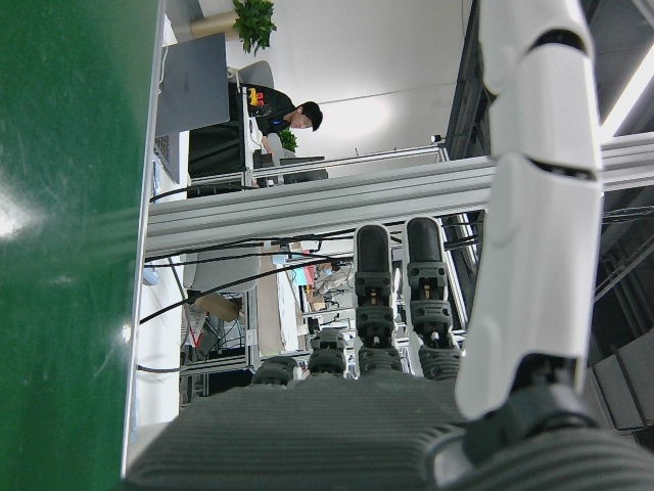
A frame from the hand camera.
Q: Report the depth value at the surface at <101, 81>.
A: around 375 mm
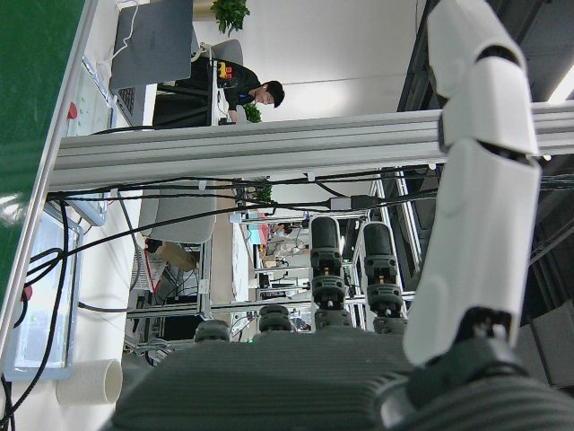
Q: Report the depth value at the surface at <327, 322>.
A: around 201 mm
